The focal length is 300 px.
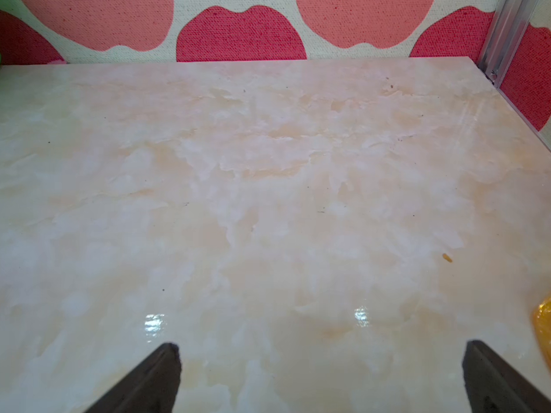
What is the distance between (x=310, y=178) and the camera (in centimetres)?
26.3

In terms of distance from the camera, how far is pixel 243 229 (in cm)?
23.2

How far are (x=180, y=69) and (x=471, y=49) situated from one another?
0.42m

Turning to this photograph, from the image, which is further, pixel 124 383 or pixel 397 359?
pixel 397 359

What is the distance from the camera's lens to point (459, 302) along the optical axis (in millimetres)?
181

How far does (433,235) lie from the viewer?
21.4 centimetres

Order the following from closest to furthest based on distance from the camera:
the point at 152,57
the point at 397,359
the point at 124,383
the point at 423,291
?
the point at 124,383 < the point at 397,359 < the point at 423,291 < the point at 152,57

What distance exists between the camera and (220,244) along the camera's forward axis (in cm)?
22.5

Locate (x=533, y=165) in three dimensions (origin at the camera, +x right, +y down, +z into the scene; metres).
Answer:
(0.248, -0.036, 0.253)

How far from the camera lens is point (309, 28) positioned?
402 millimetres

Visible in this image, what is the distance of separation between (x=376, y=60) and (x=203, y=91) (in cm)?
24.4

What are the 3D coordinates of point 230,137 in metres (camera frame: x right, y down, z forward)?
(-0.043, -0.066, 0.307)

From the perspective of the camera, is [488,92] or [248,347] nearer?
[248,347]

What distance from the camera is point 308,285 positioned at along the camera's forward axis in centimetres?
19.8

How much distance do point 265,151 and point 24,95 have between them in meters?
0.30

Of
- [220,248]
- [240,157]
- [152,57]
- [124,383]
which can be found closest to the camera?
[124,383]

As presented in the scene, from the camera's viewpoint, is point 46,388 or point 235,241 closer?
point 46,388

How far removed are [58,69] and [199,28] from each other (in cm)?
18.4

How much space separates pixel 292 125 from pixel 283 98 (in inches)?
1.98

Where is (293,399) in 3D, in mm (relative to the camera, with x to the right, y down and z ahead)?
(11, 93, 159)

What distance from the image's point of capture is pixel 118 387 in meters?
0.08

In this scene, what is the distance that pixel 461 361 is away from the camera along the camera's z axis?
16.0cm

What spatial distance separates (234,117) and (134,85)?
143mm
